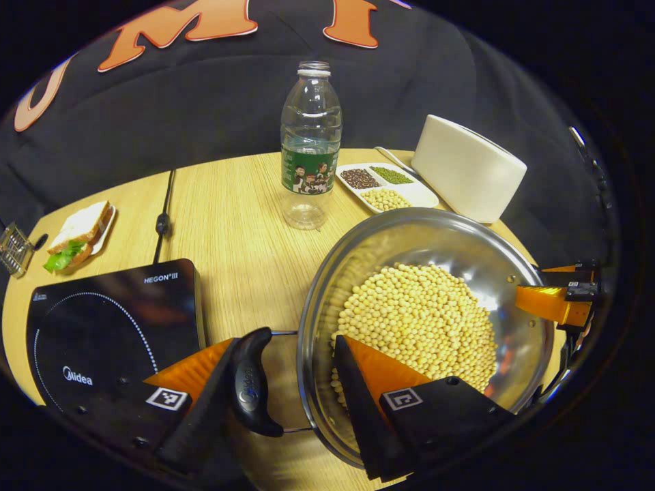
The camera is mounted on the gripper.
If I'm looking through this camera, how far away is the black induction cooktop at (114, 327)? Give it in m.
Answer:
Approximately 0.095 m
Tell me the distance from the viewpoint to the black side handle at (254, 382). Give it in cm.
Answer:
Approximately 8.9 cm
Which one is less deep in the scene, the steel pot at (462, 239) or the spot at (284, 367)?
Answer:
The spot at (284, 367)
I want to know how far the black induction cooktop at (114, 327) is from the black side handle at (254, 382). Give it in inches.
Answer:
Approximately 4.9 in
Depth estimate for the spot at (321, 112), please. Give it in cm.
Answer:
Approximately 14.7 cm
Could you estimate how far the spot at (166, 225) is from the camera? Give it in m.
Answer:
Approximately 0.210 m
